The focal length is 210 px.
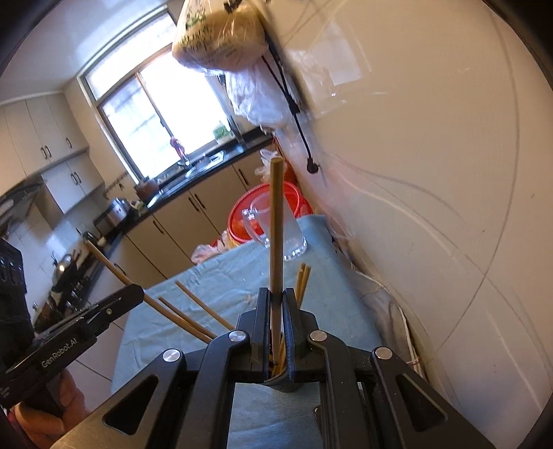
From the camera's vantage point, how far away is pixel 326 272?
0.438 m

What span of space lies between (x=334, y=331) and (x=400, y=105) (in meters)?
0.350

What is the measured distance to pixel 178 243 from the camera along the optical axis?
5.460ft

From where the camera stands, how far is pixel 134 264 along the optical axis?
4.902ft

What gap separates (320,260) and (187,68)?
602 mm

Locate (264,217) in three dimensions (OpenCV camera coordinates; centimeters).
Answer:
(-1.6, -4.5, 45.0)

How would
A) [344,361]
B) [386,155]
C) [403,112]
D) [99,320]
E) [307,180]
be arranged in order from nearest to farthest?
[344,361] < [99,320] < [403,112] < [386,155] < [307,180]

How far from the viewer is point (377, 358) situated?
0.061 m

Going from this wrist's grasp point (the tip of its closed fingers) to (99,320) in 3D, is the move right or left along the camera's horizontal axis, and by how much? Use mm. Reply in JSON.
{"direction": "left", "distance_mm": 124}

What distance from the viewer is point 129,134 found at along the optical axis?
162.0 centimetres

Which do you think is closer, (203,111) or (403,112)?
(403,112)

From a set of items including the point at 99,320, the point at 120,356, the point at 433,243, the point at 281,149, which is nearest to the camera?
the point at 99,320

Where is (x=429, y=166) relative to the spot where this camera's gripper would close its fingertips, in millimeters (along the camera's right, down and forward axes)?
(171, -116, 45)

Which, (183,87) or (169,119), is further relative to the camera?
(169,119)

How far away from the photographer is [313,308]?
0.387 metres

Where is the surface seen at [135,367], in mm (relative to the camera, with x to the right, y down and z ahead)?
(-383, 361, 419)

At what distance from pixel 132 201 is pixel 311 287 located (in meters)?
2.156

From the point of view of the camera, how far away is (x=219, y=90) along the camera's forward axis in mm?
1503

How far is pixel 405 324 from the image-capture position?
40.0cm

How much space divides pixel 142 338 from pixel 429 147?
0.761m

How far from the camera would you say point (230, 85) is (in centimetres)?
50.4

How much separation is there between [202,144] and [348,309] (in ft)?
6.475

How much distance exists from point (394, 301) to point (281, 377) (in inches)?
14.66

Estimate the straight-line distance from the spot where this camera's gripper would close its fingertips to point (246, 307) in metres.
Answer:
0.350

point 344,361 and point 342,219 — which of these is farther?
point 342,219

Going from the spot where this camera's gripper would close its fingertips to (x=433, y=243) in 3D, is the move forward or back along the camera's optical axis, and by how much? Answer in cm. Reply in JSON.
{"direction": "forward", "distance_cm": 9.9}

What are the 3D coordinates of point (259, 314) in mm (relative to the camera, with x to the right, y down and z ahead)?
(-6, 36, 95)
